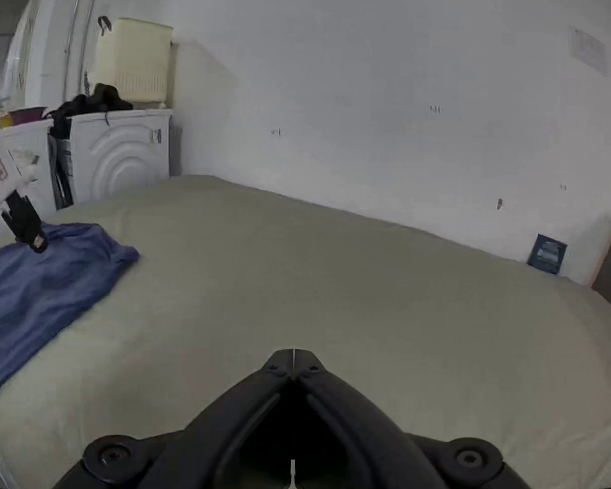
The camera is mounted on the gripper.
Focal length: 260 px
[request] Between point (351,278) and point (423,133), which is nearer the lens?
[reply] point (351,278)
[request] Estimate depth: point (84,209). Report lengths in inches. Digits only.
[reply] 27.0
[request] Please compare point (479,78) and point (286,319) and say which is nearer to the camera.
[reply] point (286,319)
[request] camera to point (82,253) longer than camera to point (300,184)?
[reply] nope
